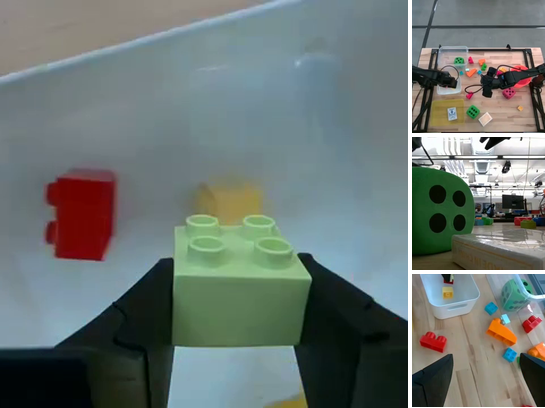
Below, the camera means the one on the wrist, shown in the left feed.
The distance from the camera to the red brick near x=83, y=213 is 5.8 inches.
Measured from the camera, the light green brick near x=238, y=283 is 3.3 inches away.
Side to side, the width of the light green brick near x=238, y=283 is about 1.2 inches.
